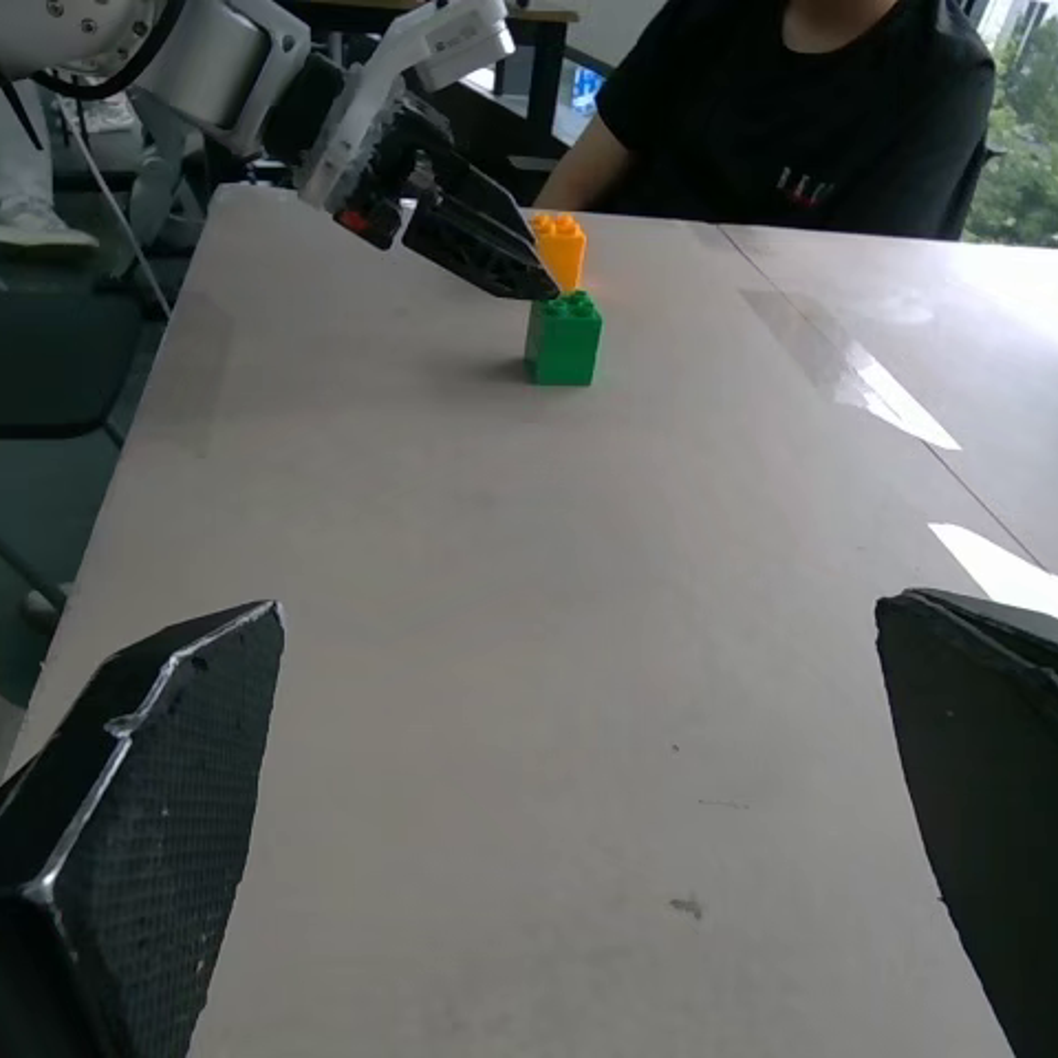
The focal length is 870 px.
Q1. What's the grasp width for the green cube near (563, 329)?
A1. 3.7 cm

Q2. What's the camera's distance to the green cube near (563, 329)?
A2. 44.4 cm

